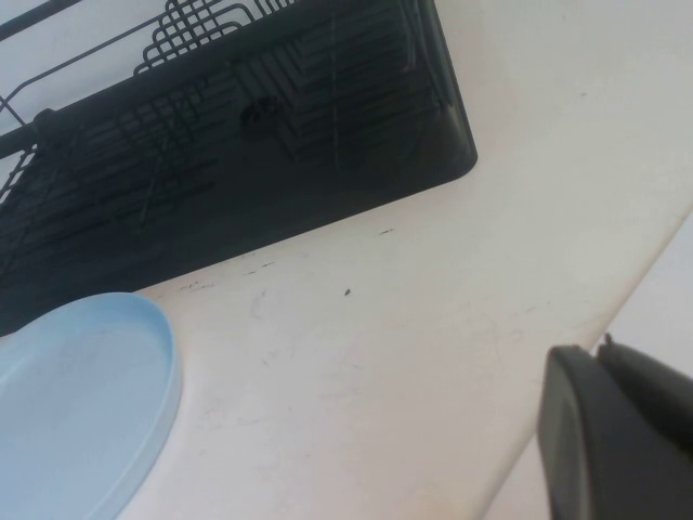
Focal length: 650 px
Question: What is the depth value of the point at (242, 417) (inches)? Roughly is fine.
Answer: Roughly 13 inches.

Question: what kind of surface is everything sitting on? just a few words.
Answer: a pale, scuffed tabletop

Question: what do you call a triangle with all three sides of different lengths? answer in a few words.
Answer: a scalene triangle

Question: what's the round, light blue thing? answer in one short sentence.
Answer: it looks like a light blue plate.

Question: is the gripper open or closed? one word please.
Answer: closed

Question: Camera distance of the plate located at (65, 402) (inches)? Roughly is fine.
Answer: Roughly 16 inches.

